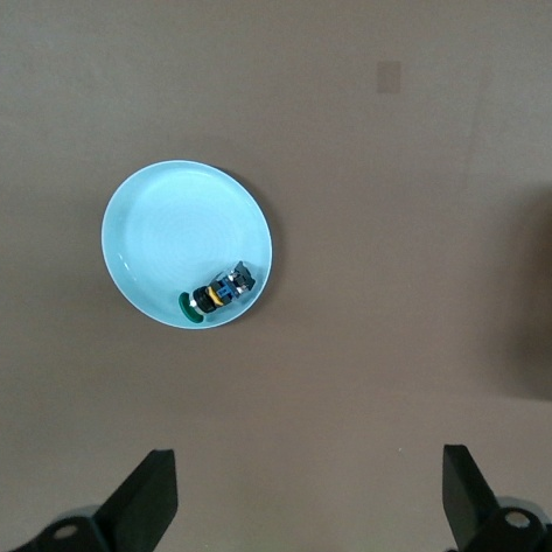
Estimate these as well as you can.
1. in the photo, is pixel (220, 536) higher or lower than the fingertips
Lower
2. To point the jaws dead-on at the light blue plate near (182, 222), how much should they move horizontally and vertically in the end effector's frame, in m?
Left: 0.164 m, up: 0.102 m
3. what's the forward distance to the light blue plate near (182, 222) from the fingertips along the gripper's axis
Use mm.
Around 340 mm
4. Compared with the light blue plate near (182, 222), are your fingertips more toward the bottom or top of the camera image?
Bottom
